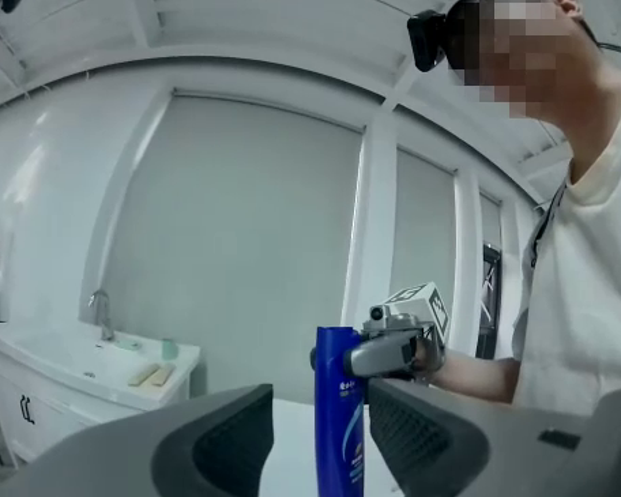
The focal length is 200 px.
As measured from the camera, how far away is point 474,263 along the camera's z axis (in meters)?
1.409

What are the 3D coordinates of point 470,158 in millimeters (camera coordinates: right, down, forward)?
(1568, -962, 1690)

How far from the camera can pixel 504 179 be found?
1808 mm

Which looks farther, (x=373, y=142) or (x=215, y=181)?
(x=373, y=142)

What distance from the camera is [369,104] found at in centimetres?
150.3

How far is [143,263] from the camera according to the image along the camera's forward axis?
1.082 m

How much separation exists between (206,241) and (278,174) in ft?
2.120

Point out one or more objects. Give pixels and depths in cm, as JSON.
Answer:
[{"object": "bottle", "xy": [339, 422], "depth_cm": 12.5}]

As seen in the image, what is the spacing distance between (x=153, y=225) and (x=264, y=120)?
3.585ft

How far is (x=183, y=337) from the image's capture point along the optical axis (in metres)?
1.031

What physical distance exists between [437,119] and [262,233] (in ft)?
5.671

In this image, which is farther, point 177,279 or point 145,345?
point 177,279

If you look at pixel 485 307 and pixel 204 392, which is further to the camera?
pixel 485 307

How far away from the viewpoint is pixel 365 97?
151.5cm

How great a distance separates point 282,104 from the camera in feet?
5.016

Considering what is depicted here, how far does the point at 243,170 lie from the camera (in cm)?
135.3

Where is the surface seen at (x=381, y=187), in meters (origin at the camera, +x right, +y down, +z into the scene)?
(0.481, -0.429, 1.356)

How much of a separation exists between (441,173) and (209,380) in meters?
2.550
